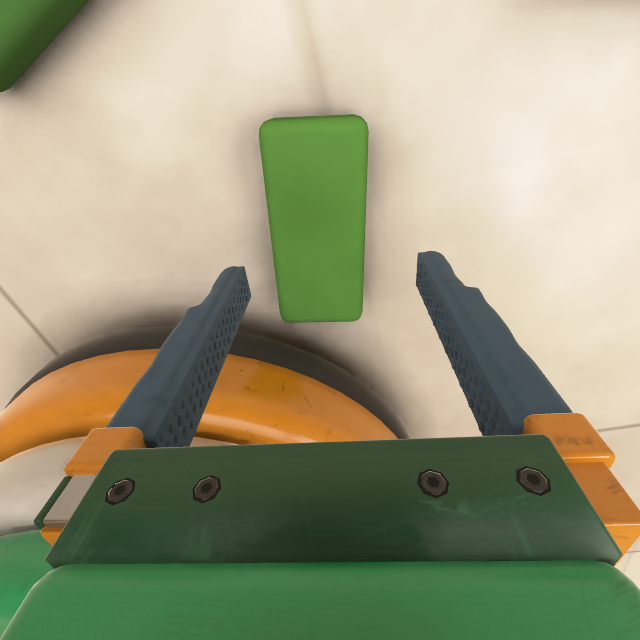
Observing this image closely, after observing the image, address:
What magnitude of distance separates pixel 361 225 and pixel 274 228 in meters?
0.06

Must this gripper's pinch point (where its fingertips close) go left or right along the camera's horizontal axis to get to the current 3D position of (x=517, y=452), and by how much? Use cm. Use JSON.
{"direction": "right", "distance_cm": 2.8}

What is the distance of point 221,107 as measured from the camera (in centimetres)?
21.8

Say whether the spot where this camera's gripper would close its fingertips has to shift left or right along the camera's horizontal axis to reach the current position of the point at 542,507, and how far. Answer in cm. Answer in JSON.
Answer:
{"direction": "right", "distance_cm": 2.7}

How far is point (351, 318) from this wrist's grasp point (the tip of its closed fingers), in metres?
0.10

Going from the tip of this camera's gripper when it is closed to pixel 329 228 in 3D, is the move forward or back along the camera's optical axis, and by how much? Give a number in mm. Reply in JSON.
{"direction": "forward", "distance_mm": 60}

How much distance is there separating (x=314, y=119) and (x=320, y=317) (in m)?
0.13

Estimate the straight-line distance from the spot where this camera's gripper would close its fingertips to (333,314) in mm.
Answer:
98

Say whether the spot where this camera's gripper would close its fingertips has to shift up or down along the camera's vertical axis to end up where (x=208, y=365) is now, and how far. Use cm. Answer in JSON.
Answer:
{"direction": "down", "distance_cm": 3.7}

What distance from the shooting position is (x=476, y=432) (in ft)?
1.24

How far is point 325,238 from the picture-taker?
0.23m

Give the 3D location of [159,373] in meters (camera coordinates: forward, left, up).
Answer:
(0.101, 0.047, -0.016)

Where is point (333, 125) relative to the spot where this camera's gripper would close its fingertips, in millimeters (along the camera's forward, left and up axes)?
(28, -2, 88)

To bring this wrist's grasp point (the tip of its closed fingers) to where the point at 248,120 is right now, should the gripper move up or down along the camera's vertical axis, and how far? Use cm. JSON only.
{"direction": "up", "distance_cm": 10.7}

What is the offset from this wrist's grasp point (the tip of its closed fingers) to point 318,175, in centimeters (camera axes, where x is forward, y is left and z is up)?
(4.2, 0.6, 6.6)

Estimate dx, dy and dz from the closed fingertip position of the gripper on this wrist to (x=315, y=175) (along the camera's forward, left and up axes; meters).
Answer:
(0.042, 0.008, 0.066)

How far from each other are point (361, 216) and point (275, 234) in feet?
0.19

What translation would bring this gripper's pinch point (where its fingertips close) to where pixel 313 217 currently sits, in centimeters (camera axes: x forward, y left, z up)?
(5.6, 0.9, 4.4)

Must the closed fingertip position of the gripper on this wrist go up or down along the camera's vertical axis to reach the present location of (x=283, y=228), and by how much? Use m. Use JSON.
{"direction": "up", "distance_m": 0.039}

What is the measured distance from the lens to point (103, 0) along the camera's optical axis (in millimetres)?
192
